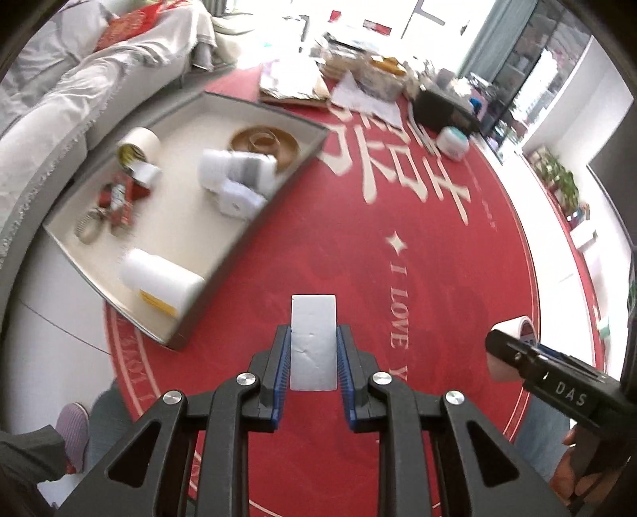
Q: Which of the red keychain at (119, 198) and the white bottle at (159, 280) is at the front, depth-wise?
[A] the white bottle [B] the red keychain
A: [A] the white bottle
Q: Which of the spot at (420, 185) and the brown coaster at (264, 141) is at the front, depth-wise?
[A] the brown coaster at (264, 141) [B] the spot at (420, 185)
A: [A] the brown coaster at (264, 141)
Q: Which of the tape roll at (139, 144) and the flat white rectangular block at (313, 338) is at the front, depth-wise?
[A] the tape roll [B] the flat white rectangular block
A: [B] the flat white rectangular block
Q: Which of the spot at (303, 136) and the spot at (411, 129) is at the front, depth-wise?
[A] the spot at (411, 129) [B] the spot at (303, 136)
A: [B] the spot at (303, 136)
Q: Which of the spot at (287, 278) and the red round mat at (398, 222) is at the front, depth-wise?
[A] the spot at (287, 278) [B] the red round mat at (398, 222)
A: [A] the spot at (287, 278)
